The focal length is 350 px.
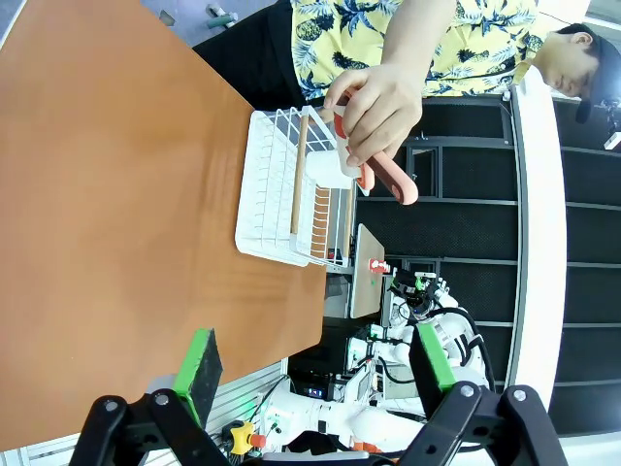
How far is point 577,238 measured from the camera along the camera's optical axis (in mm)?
3776

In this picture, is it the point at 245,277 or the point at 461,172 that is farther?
the point at 461,172

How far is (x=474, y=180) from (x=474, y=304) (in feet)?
6.012

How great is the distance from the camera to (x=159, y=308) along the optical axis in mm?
488

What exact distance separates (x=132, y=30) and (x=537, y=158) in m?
5.098

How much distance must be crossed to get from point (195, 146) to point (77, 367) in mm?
391

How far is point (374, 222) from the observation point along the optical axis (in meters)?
5.462

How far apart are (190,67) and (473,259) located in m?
4.804

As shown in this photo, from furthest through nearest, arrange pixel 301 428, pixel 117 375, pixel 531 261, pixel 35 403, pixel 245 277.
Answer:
pixel 531 261
pixel 301 428
pixel 245 277
pixel 117 375
pixel 35 403

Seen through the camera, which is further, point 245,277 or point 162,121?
point 245,277

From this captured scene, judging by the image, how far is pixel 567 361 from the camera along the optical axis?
357.0 centimetres

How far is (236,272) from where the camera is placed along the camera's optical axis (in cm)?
70.4

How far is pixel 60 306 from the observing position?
1.063ft

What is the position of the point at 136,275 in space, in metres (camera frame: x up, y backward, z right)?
(-0.051, -0.444, -0.239)

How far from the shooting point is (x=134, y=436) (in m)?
0.093

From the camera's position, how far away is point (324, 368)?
207.8cm

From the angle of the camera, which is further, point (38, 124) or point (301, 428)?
point (301, 428)

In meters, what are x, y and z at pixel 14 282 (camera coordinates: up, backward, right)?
(-0.045, -0.266, -0.301)

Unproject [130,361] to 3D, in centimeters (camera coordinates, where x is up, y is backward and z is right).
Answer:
(-17.1, -42.5, -24.9)

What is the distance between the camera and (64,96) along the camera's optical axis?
12.20 inches

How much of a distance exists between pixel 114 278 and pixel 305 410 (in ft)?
2.685

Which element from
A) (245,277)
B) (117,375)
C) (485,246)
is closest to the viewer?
(117,375)

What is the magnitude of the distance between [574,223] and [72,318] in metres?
5.211
